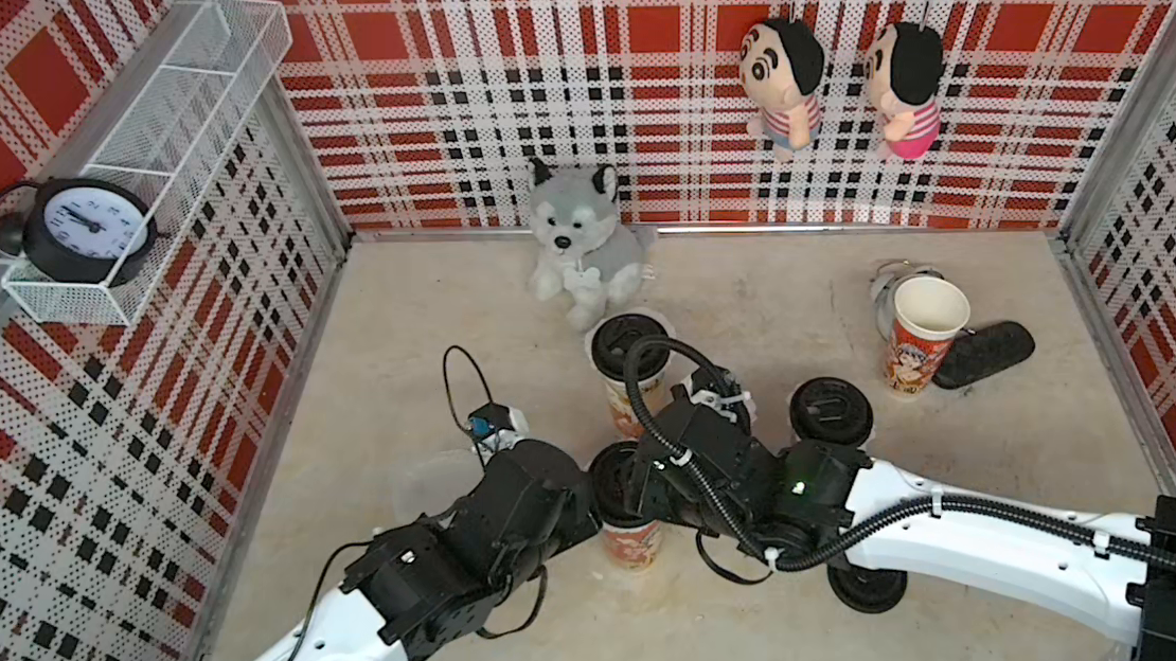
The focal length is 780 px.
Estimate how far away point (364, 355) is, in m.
1.089
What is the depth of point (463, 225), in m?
1.286
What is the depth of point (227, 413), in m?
0.977
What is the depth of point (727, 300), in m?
1.156
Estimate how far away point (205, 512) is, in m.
0.925
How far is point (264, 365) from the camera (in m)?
1.068
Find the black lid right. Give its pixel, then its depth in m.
(837, 403), 0.823 m
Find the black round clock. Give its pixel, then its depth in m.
(85, 231), 0.652 m
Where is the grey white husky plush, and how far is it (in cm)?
(590, 254), 105.0 cm
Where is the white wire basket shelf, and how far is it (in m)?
(122, 227), 0.676 m
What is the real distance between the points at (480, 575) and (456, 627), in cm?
4.5
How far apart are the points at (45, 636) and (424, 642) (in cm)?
43.9
